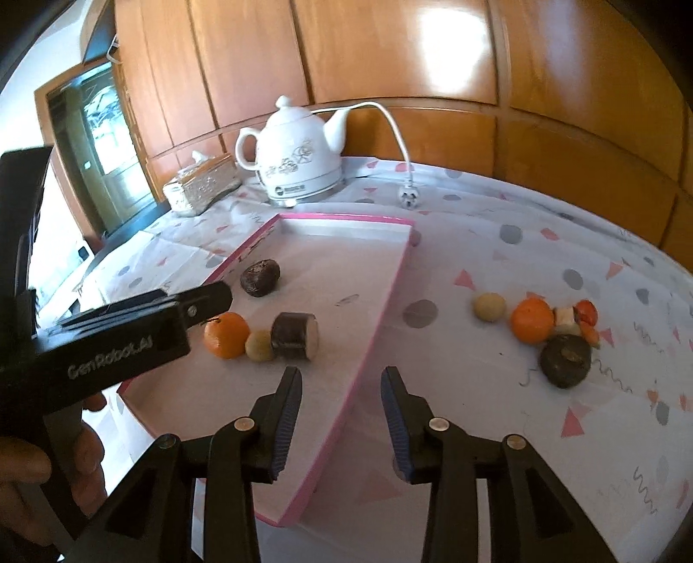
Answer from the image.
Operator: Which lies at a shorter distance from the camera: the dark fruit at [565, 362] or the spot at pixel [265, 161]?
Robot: the dark fruit at [565, 362]
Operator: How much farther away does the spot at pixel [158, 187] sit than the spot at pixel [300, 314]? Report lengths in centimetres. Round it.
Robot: 94 centimeters
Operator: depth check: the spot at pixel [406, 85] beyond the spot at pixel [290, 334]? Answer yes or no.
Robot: yes
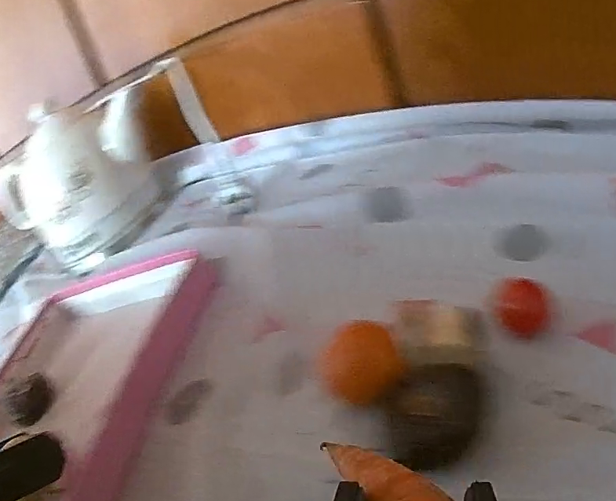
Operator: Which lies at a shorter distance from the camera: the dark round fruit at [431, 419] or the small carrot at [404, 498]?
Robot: the small carrot
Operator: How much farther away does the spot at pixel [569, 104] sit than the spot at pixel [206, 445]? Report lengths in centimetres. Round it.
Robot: 15 centimeters
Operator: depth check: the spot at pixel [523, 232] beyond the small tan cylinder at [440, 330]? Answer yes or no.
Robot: yes
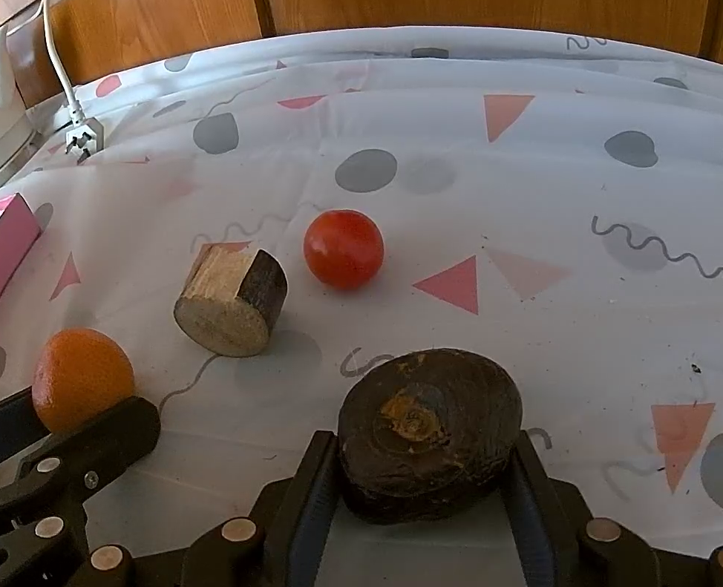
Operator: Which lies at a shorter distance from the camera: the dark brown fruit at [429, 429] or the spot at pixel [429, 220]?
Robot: the dark brown fruit at [429, 429]
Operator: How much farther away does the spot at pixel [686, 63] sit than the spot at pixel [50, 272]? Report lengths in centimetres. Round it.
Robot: 6 centimeters
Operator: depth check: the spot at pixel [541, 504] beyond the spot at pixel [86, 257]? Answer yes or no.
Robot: no
